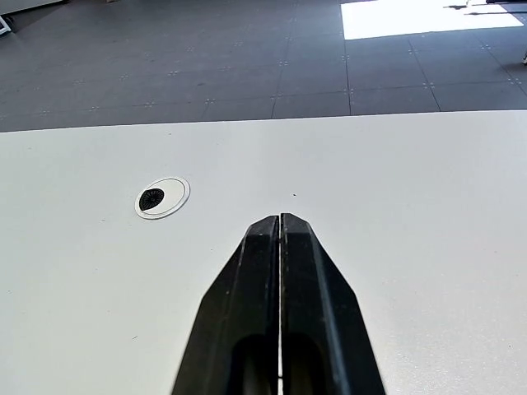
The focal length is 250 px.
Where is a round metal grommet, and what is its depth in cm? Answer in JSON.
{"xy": [165, 195], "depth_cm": 27.9}
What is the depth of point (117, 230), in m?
0.260
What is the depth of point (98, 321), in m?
0.204
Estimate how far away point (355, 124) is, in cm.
30.4
